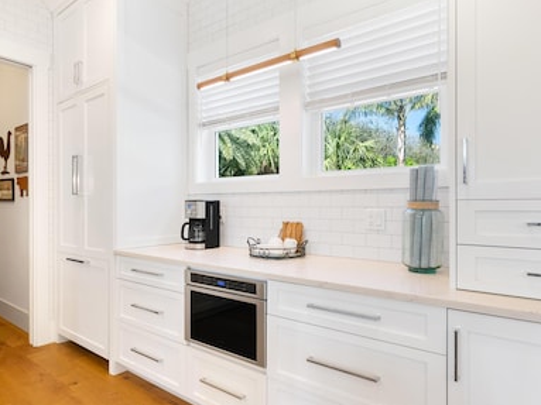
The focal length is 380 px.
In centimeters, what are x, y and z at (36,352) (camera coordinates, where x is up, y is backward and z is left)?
(-123, -323, 193)

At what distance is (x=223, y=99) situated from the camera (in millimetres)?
3020

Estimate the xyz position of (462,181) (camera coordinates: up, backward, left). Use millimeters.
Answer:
(81, -1425, -732)

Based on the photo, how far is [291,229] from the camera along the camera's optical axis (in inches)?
99.0

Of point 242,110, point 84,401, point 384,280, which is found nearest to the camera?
point 384,280

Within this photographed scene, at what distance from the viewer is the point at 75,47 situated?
3159 mm

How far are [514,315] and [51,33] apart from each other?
4.03 m

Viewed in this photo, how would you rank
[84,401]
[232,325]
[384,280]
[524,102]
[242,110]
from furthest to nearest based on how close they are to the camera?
[242,110] → [84,401] → [232,325] → [384,280] → [524,102]

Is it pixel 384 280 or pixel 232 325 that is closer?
pixel 384 280

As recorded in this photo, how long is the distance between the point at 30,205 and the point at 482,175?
11.4ft

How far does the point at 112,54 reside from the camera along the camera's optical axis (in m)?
2.76

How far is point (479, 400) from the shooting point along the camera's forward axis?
1.27 metres

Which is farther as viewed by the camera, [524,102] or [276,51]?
[276,51]

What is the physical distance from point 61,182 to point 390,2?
2.92 meters

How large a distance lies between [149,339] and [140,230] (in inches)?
31.6

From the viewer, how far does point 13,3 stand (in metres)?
3.27

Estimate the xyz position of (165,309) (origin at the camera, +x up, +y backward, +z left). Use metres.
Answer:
(-0.66, -2.39, 0.64)

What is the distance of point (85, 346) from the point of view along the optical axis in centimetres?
308

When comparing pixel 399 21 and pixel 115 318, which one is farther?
pixel 115 318

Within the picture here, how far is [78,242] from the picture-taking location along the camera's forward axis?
3.13 metres

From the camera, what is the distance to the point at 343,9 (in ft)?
7.36

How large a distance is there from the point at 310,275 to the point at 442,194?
83 cm

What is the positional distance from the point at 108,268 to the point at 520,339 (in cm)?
256
